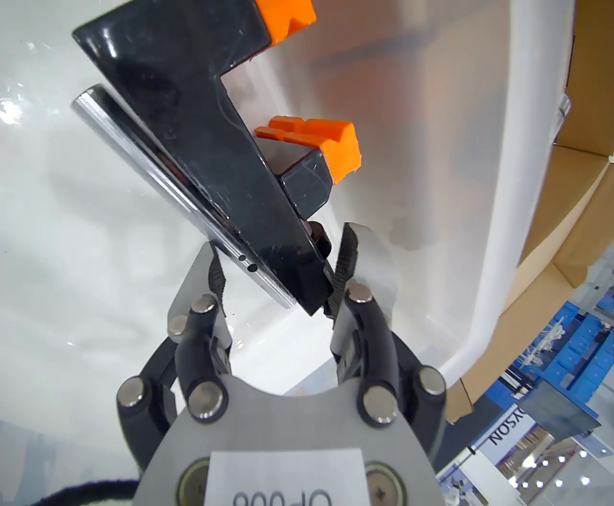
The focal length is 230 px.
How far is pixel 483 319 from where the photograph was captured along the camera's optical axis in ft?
0.362

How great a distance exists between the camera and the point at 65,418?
14.3 cm

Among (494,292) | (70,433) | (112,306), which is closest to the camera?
(494,292)

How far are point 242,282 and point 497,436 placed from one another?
365.1cm

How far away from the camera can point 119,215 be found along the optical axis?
4.20 inches

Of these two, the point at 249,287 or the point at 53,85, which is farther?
the point at 249,287

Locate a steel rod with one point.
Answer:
[160,174]

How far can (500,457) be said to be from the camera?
209.9 cm

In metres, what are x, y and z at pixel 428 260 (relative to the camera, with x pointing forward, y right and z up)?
(0.121, 0.069, -0.009)

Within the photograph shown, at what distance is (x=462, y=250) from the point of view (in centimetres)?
9.8

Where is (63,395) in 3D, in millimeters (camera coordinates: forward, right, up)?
(134, -148, -96)

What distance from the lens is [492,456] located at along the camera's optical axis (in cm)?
212.7

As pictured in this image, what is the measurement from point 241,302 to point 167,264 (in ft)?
0.185

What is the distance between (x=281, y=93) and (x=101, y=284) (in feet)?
0.442

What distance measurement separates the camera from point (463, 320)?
120 mm

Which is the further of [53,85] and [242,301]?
[242,301]

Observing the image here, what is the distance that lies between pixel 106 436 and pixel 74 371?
8.4cm

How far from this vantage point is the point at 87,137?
0.089 m

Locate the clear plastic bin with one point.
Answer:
[485,201]
